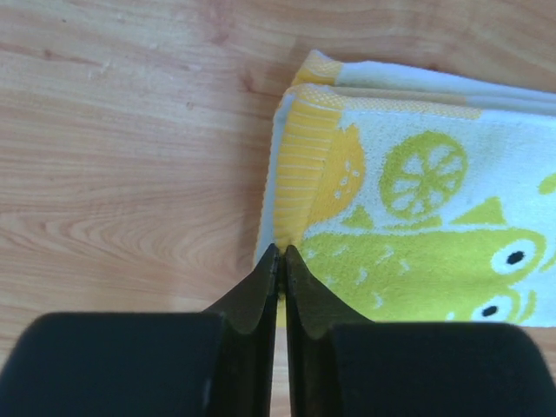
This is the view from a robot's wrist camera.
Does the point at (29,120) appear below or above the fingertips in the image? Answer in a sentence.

In the image, the point at (29,120) is above the fingertips.

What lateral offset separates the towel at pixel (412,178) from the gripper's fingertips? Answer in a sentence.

To line the gripper up with the towel at pixel (412,178), it needs to move 2.3 inches right.

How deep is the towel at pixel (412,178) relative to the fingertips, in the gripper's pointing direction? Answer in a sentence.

The forward distance from the fingertips along the approach axis to the towel at pixel (412,178) is 1.1 inches.

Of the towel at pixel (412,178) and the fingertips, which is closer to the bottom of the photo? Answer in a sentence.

The fingertips are closer to the bottom edge than the towel at pixel (412,178).

